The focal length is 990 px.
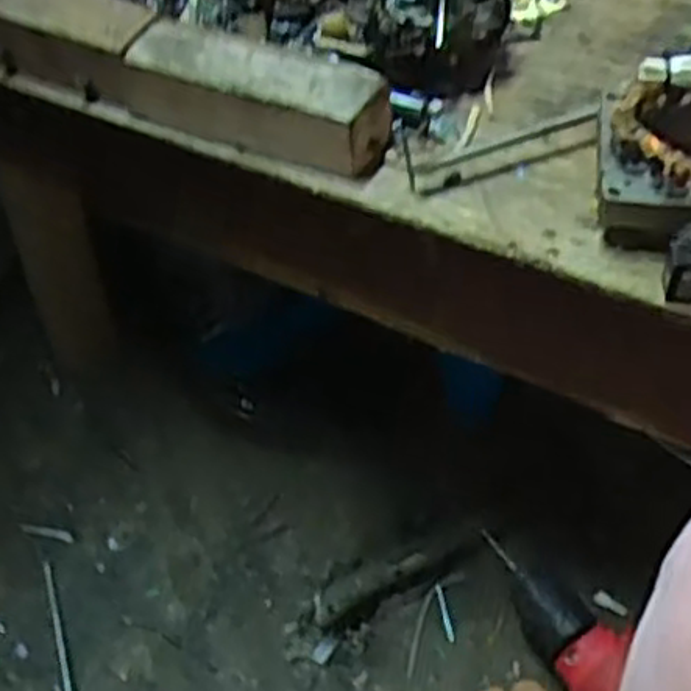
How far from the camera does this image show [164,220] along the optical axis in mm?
553

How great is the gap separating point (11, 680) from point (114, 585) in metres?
0.085

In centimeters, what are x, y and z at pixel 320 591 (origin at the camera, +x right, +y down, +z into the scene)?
(-1.7, 16.4, 67.7)

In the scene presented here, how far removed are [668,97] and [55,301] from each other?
48.1 cm

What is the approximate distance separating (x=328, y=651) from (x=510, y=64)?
0.391 metres

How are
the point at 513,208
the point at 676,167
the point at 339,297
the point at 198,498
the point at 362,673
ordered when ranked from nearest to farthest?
the point at 676,167 < the point at 513,208 < the point at 339,297 < the point at 362,673 < the point at 198,498

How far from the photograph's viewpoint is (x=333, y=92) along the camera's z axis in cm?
44.2

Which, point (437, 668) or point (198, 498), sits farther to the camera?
point (198, 498)

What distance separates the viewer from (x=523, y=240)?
1.413 ft

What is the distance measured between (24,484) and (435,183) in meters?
0.440

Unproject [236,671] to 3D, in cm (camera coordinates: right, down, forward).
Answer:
(-7.0, 20.8, 65.3)

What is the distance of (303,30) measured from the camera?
20.54 inches

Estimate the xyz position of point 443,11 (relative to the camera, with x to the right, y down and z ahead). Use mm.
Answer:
(47, -158, 462)

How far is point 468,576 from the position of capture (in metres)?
0.681

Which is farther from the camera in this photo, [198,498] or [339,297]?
[198,498]

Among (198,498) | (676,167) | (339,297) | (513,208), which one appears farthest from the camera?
(198,498)

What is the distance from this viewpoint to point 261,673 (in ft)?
2.137

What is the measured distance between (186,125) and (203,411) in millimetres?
322

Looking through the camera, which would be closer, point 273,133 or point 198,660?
point 273,133

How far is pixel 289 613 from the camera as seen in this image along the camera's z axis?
681 millimetres

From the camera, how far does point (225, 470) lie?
29.12 inches

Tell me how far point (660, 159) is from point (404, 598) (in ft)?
1.256

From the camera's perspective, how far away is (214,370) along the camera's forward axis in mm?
750
